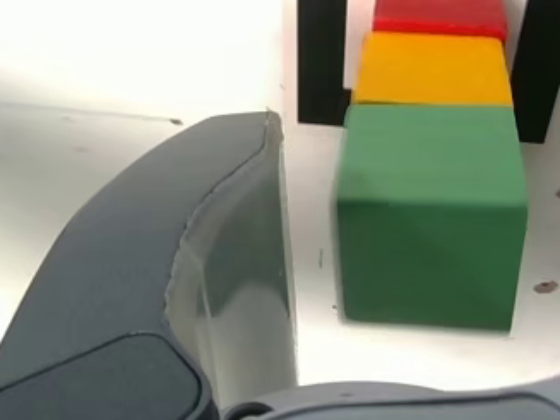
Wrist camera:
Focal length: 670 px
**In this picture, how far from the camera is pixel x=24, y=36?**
27.0cm

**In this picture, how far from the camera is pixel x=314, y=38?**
24.8cm

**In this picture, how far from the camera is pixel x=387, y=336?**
35.0cm

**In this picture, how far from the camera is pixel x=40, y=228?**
34.4cm

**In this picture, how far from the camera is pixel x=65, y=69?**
27.7cm

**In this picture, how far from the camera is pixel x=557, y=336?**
32.7cm

